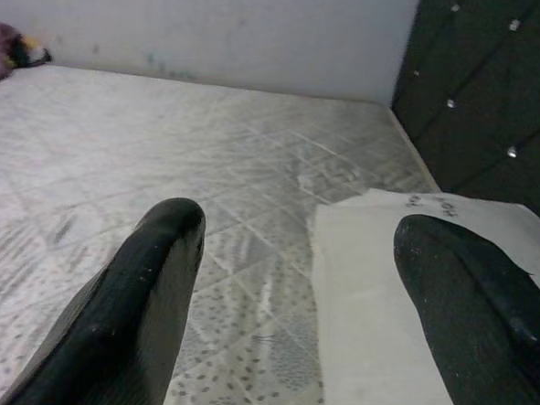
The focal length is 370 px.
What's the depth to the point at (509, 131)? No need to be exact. The estimated depth of the point at (509, 131) from the camera is 63 centimetres.
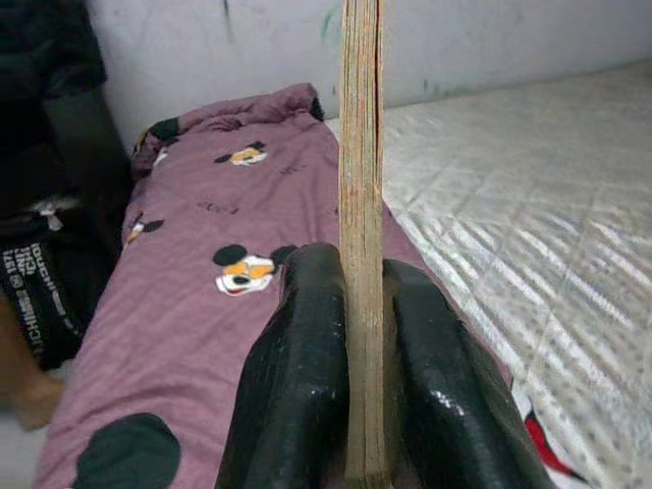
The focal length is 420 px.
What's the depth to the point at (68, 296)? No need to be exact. The estimated depth of the point at (68, 296) from the camera is 102 centimetres.
